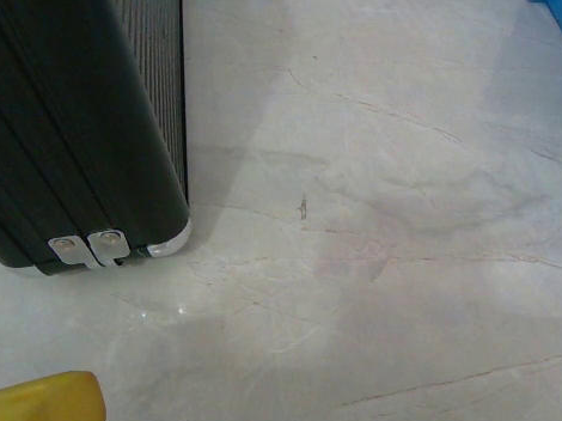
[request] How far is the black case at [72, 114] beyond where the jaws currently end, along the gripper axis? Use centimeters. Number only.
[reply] 4.9
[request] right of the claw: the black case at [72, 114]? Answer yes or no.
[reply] no
